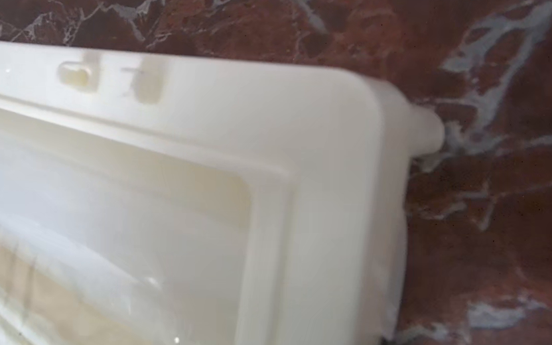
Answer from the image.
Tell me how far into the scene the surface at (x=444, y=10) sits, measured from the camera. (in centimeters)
14.1
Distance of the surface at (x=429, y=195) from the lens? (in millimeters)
148
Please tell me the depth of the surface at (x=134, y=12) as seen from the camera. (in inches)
7.8
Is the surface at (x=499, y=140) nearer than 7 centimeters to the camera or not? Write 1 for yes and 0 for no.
0
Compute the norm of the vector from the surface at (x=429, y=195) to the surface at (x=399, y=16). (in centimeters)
5.2
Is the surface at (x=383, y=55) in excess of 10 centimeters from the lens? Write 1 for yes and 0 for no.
1
